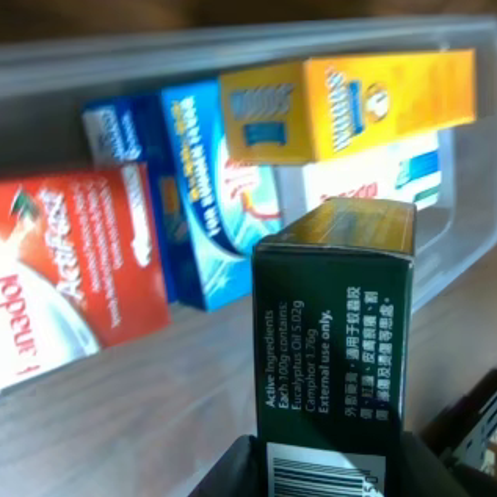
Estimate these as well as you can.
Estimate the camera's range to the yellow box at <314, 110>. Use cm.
The yellow box at <314, 110> sits about 20.0 centimetres away.

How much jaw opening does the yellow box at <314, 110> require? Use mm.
My estimate is 38 millimetres.

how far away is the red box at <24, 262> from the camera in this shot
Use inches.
The camera is 6.8 inches from the red box at <24, 262>.

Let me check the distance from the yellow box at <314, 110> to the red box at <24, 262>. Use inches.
My estimate is 4.7 inches.

